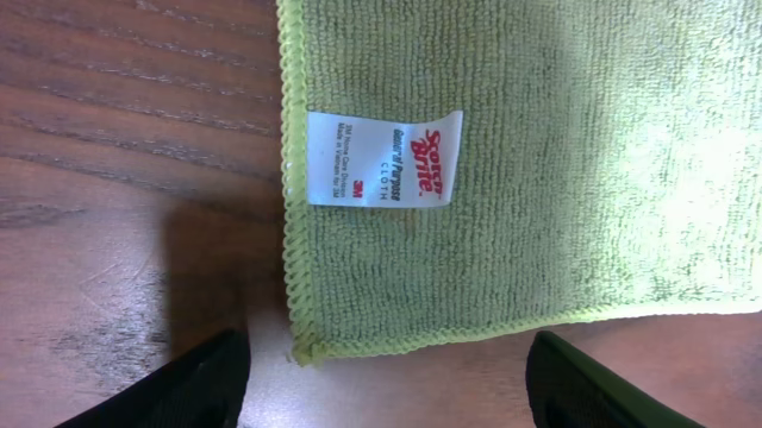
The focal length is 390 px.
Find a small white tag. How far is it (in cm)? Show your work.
Position in the image: (382, 162)
Edge pixels: (307, 159), (456, 159)
Span in pixels = 456 - 307 = 149 px
Physical span: about 3.5 cm
Depth = focal length * physical span / span in pixels = 390 * 3.5 / 149 = 9.2 cm
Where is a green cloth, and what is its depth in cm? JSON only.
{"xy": [599, 225], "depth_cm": 10.8}
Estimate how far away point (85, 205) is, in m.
0.084
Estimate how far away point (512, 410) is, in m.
0.118
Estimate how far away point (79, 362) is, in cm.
8.9
